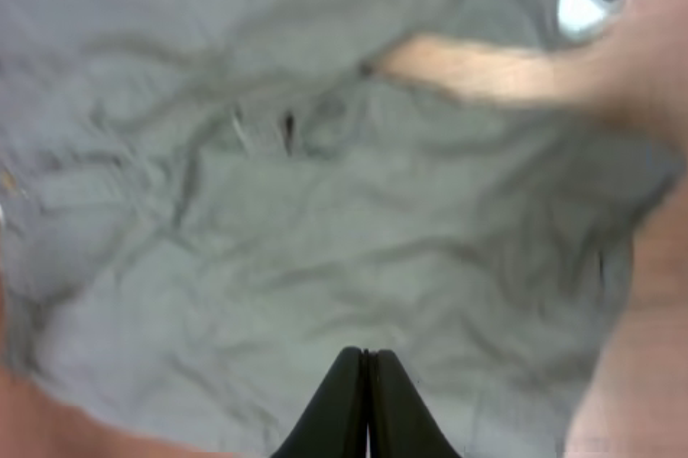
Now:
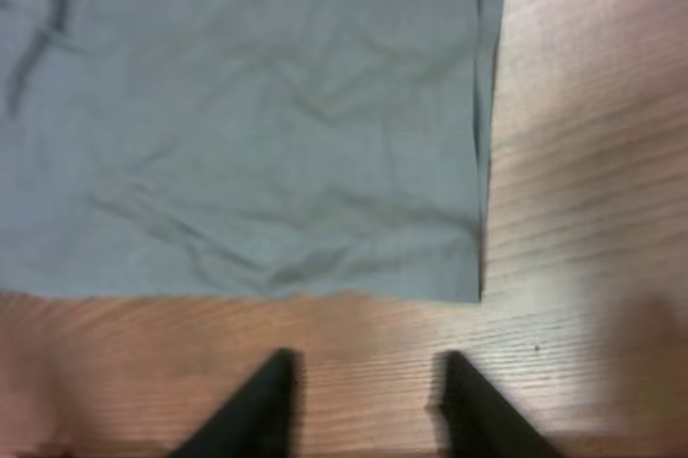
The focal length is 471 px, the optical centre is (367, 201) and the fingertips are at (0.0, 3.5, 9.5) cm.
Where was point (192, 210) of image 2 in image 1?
[273, 402]
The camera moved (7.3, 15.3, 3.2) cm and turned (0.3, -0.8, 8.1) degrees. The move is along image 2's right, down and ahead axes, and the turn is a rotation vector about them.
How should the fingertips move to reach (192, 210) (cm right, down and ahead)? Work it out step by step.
Same point in image 1: (273, 402)
Lens distortion: small
Corrected for the turn = (273, 402) rotated by (-0.3, 0.8, -8.1) degrees = (309, 415)
Parallax in y = 415 - 210 = 205 px
Pixels from centre = 415 - 201 = 214 px
Depth = (focal length * move down - pixels from centre * move ahead) / parallax = (471 * 15.3 - 214 * 3.2) / 205 = (7206.3 - 684.8) / 205 = 6521.5 / 205 = 31.8 cm
Right of the camera = (x - centre x) * depth / focal length = (192 - 367) * 31.8 / 471 = -11.8 cm
Down from the camera = (y - centre y) * depth / focal length = (210 - 201) * 31.8 / 471 = 0.6 cm
Offset = (right, down, depth) - fingertips = (-11.8, 0.6, 31.8) - (0.0, 3.5, 9.5) = (-11.8, -2.9, 22.3) cm
Between the fingers? no
